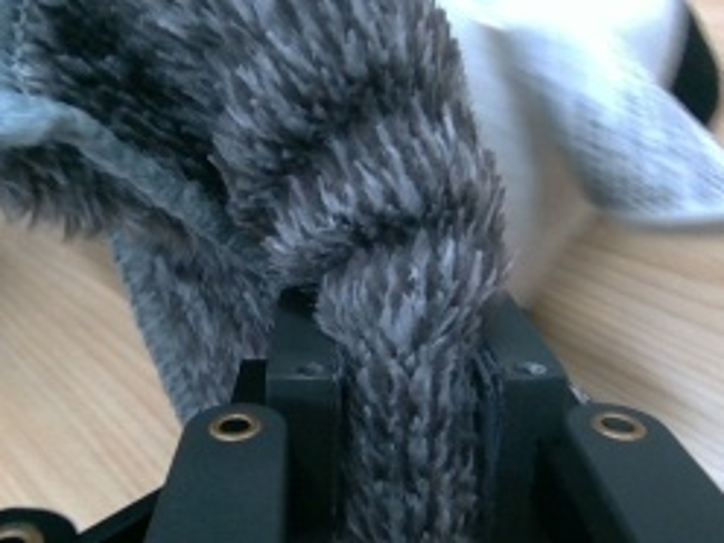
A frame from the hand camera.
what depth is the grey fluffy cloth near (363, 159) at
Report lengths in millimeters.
Roughly 82 mm from the viewpoint.
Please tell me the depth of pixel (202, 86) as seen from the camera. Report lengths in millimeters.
87 mm from the camera.
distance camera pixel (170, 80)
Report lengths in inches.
About 3.5 in from the camera.
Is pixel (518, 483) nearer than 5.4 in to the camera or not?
Yep
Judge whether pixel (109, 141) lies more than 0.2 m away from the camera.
Nope
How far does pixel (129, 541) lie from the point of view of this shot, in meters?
Somewhere near 0.064 m.
